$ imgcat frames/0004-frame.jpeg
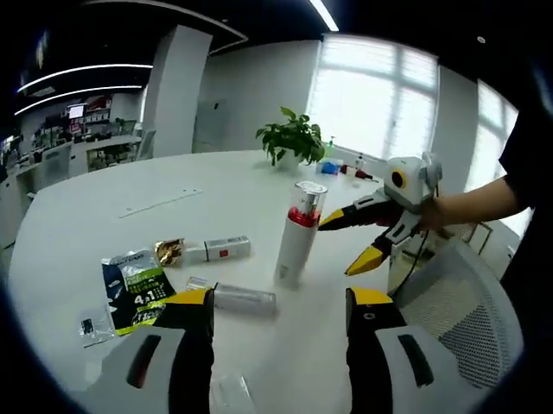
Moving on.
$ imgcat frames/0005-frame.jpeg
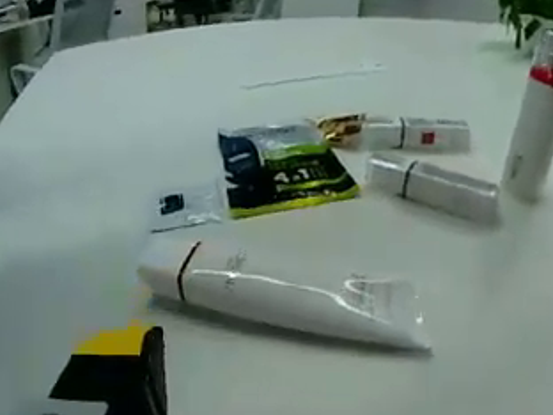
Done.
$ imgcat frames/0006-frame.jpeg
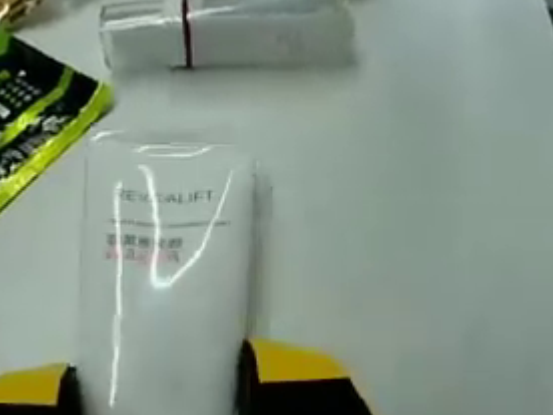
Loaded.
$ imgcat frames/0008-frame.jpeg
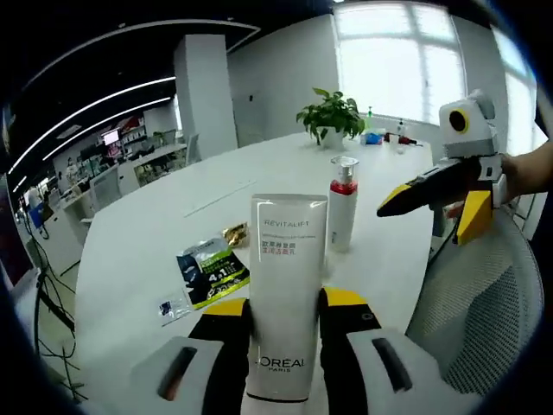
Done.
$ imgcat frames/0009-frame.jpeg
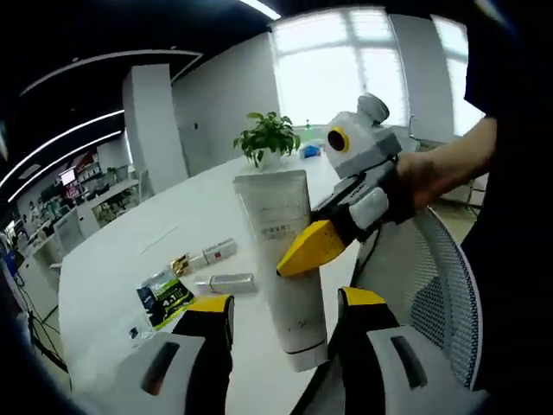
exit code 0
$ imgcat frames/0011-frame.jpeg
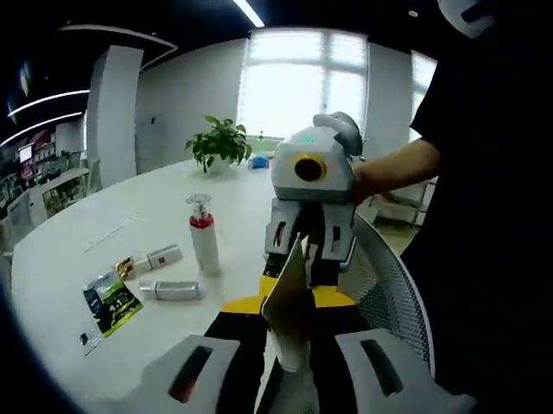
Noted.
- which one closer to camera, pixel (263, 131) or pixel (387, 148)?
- pixel (387, 148)
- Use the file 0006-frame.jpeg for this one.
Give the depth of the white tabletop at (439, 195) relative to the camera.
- 18.4 cm
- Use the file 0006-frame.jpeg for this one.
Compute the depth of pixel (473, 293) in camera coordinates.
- 16.4 cm
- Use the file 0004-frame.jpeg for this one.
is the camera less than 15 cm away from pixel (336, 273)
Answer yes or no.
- no
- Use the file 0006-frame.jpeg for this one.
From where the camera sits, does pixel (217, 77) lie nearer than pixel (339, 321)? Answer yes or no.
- no
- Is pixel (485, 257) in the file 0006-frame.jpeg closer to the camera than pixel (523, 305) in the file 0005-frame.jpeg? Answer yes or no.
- yes
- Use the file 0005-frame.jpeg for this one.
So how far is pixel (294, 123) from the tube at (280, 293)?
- 28.1 cm
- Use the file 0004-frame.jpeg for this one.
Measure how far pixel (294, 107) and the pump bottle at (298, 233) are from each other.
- 265.8 cm
